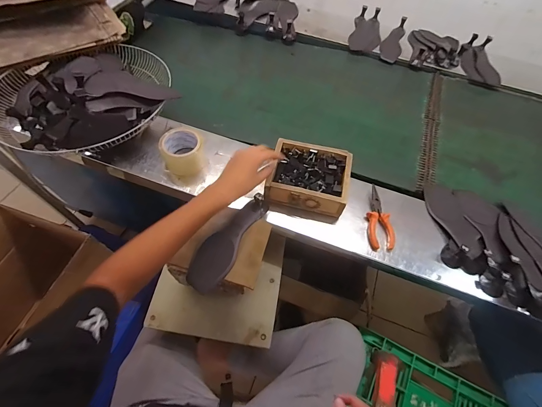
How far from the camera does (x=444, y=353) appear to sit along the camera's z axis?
108.6cm

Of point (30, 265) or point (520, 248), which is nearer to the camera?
point (520, 248)

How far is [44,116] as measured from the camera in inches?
23.63

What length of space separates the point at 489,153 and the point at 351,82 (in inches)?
17.85

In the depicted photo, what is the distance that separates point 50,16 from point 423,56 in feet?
3.901

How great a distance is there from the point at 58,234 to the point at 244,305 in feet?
2.358

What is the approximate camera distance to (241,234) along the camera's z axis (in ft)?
1.849

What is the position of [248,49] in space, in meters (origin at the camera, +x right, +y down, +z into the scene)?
(-0.080, -0.557, 1.010)

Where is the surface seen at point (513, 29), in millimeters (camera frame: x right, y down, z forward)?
(1302, -931, 1500)

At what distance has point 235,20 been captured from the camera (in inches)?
42.58

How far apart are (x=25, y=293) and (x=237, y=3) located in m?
1.273

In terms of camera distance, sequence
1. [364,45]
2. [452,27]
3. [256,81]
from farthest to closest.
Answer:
1. [452,27]
2. [364,45]
3. [256,81]

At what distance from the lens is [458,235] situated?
0.624m

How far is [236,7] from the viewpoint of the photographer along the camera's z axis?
42.75 inches

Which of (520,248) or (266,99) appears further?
(266,99)

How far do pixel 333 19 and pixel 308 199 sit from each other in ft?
2.888

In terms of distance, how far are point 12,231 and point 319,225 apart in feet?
2.935

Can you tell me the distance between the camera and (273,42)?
1.046 metres

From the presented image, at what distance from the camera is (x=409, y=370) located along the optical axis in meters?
0.681

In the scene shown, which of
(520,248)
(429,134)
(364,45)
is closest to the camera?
(520,248)

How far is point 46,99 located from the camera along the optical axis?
0.612 m

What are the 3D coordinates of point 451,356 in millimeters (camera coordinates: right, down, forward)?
(688, 582, 1068)
